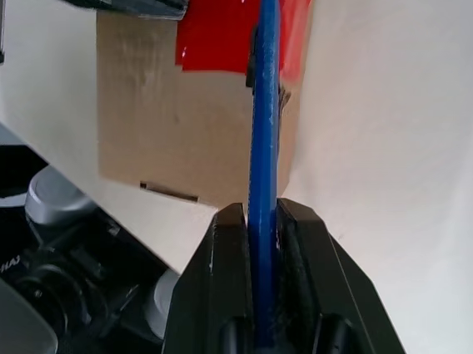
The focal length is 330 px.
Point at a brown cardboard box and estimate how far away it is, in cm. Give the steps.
Location: (175, 126)
Edge pixels: (174, 22), (174, 195)
Size in pixels = 195 − 22 = 173 px
True size ≈ 7.6 cm
Distance from the camera = focal length × true size / size in pixels = 330 × 7.6 / 173 = 14.5 cm
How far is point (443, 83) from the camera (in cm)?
17.0
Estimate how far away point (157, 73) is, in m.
0.146
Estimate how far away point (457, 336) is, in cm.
20.3
